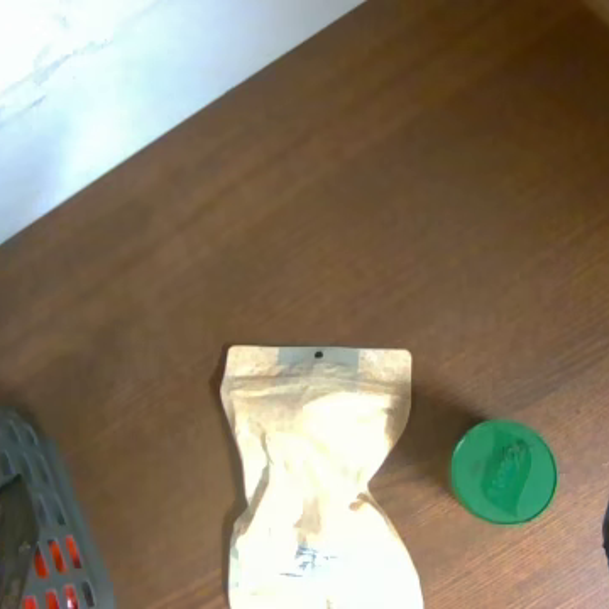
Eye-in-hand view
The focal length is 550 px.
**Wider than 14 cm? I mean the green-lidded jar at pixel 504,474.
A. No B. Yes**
A. No

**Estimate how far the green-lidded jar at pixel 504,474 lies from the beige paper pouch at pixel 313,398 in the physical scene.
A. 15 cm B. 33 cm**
A. 15 cm

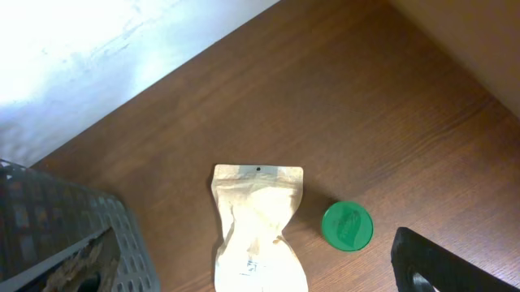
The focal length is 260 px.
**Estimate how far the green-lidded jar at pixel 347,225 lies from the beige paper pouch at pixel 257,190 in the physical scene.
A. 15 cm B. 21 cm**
A. 15 cm

